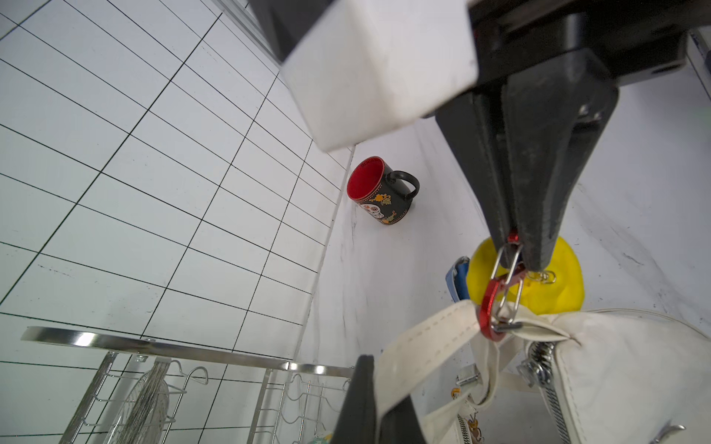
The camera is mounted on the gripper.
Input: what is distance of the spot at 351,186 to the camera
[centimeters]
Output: 53.8 cm
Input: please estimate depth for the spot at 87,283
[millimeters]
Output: 370 mm
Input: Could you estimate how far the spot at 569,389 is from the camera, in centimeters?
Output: 14.1 cm
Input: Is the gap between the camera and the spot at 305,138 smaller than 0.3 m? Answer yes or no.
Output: no
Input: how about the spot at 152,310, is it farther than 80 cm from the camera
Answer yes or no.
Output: no
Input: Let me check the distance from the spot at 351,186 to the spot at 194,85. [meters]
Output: 0.388 m
